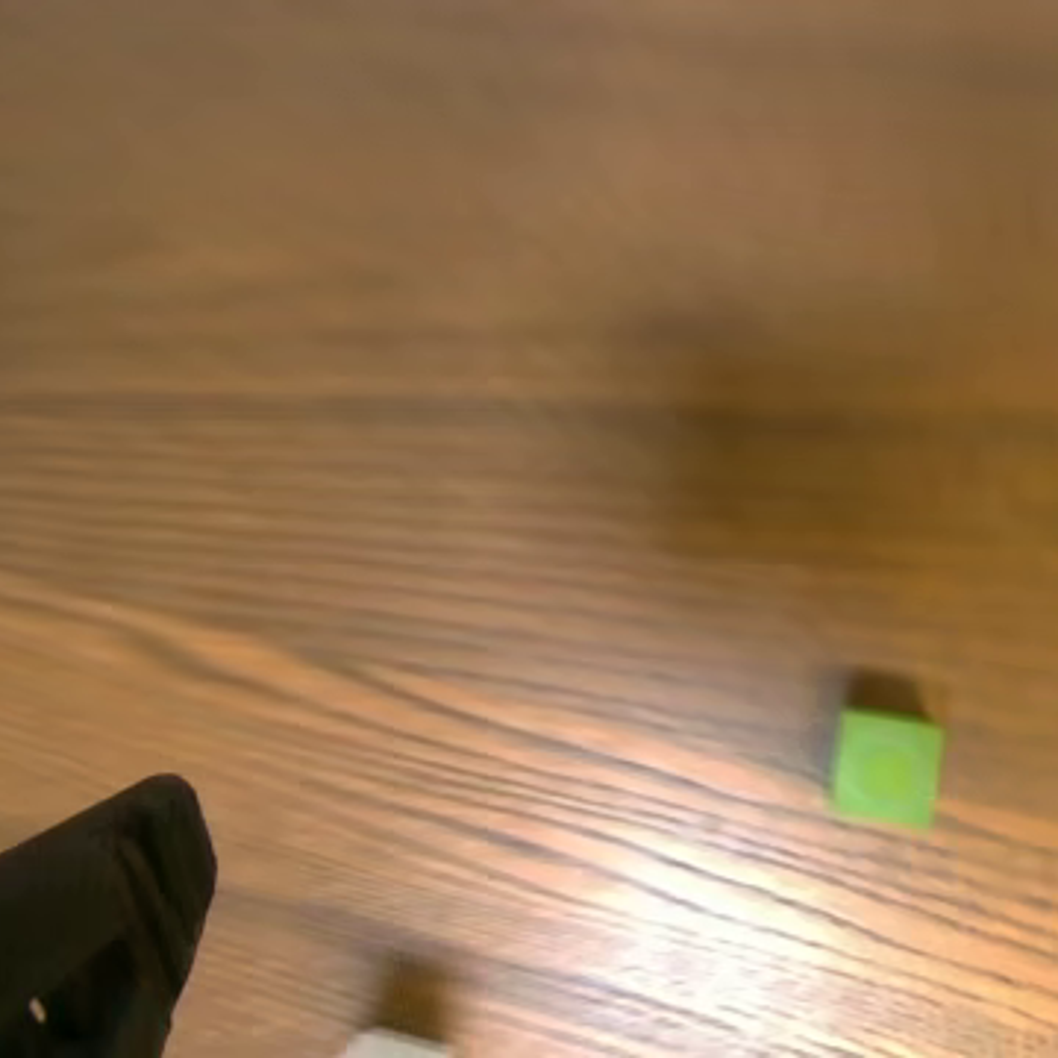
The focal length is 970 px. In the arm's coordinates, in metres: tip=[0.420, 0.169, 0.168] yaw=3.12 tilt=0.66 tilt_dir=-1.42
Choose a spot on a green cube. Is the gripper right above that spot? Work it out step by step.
Green cube: pixel (889, 762)
Where the gripper would land: (758, 741)
Error right in the image ≈ 0.036 m
Error up in the image ≈ -0.003 m
Image right, in the arm's axes = (cos(yaw), sin(yaw)) = (cos(3.12), sin(3.12)) = (-1.000, 0.022)
Image up, in the arm's axes = (-sin(yaw), cos(yaw)) = (-0.022, -1.000)
Move = error right * image right + error up * image up = 0.036 * (-1.000, 0.022) + (-0.003) * (-0.022, -1.000) = (-0.036, 0.004) m
Target = tip + move = (0.420, 0.169) + (-0.036, 0.004) = (0.384, 0.173) m
Distance to move = sqrt((-0.036)^2 + 0.004^2) = 0.036 m
Lined up (within 0.02 m)? 0.036 >= 0.02, so no
